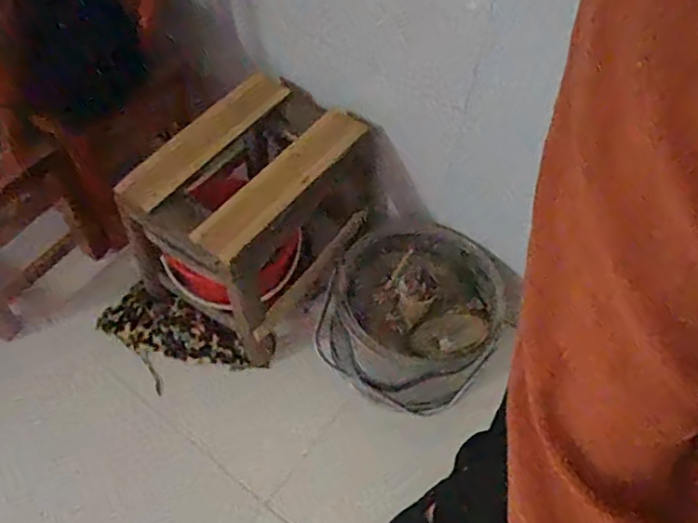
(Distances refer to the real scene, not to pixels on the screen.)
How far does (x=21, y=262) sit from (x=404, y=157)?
2.593 feet

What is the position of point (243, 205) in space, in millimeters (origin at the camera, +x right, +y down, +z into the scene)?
(-173, -92, 995)

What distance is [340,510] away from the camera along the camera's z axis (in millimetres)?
1069

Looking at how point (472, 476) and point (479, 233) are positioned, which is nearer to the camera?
point (472, 476)

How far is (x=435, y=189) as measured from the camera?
3.862 ft

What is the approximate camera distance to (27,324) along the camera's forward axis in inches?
48.36

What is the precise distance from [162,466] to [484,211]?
768 mm

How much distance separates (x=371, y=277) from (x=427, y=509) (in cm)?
42.5

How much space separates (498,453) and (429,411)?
14.4cm

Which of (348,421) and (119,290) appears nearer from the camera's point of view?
(348,421)

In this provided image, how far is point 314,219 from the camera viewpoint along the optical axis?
1138 millimetres

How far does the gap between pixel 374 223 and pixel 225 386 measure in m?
0.427

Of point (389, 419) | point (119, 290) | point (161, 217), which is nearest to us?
point (161, 217)

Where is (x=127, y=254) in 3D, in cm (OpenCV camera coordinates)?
(-48.5, -1.5, 132.8)

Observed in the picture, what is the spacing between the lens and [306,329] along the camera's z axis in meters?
1.222

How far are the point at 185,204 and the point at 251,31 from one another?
14.62 inches

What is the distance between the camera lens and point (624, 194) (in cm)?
17.8

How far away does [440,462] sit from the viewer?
1109 millimetres

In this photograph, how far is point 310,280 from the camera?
120.4 centimetres

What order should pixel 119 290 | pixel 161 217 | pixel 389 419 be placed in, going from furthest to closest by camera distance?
pixel 119 290, pixel 389 419, pixel 161 217

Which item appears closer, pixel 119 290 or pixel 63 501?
pixel 63 501

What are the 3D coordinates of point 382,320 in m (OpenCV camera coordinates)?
(0.061, 0.109, 1.122)

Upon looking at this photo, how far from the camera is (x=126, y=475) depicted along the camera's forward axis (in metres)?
1.099
